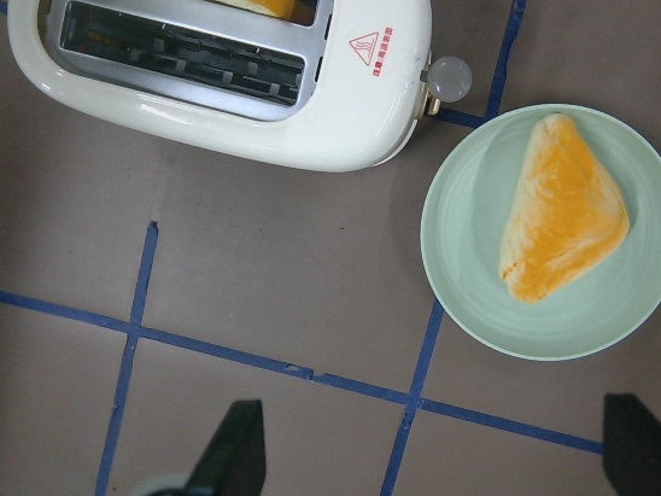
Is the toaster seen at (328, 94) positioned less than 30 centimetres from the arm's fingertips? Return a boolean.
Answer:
True
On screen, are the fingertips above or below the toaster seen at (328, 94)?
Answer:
Below
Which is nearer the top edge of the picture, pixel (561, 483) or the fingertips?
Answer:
The fingertips
